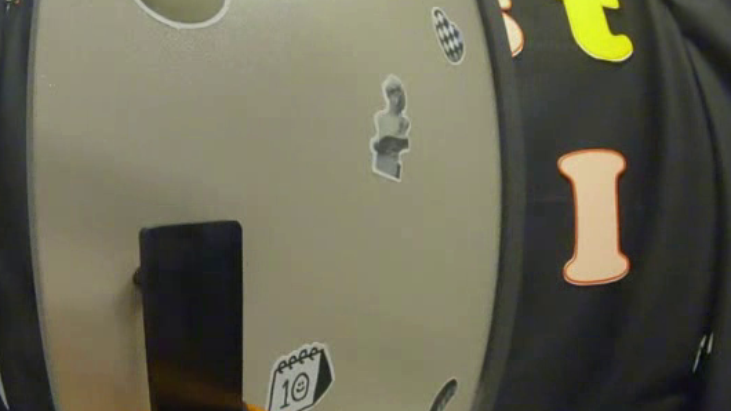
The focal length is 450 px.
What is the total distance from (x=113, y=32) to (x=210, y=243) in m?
0.086

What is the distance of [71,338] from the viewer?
3.87 inches

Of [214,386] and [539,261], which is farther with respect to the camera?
[539,261]

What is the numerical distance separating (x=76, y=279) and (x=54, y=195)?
2.8 centimetres

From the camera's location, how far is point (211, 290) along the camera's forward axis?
105mm

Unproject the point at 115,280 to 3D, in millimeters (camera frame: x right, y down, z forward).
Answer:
(-72, 25, 113)

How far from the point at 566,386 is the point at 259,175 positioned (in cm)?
95.5

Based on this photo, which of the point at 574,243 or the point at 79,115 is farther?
the point at 574,243

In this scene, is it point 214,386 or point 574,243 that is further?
point 574,243

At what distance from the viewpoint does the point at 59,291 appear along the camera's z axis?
3.82 inches

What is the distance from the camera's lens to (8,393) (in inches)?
28.92

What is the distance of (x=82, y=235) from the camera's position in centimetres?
10.5

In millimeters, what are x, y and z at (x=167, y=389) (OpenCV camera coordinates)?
(-49, 56, 99)

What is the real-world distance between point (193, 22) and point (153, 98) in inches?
1.50

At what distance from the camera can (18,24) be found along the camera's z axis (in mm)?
837

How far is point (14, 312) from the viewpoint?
2.490 feet

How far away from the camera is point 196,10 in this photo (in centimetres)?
13.9

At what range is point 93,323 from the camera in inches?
4.13

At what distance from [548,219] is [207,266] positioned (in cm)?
86.3

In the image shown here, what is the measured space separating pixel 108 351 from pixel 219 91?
4.18 inches

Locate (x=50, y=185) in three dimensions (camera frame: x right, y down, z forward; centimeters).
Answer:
(-8.4, -0.7, 9.7)
